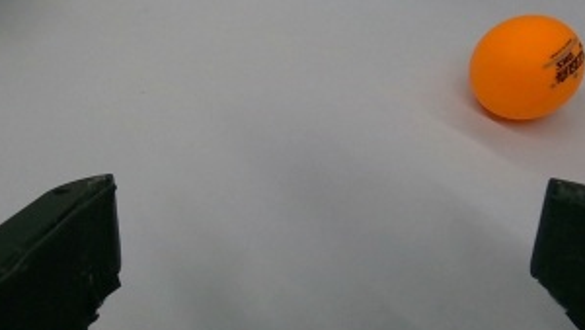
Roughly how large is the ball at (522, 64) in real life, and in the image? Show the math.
Physical size ~ 3.8 cm
Opposite edges: (489, 31), (562, 104)
Size in pixels = sqrt((562 - 489)**2 + (104 - 31)**2) = 103 px
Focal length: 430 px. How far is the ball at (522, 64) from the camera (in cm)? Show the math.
Depth = focal length * physical size / size in pixels = 430 * 3.8 / 103 = 15.9 cm
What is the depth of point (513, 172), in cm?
15.6
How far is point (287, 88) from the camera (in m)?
0.198
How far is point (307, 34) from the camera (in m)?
0.223
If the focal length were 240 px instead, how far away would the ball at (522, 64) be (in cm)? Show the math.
Depth = focal length * physical size / size in pixels = 240 * 3.8 / 103 = 8.9 cm
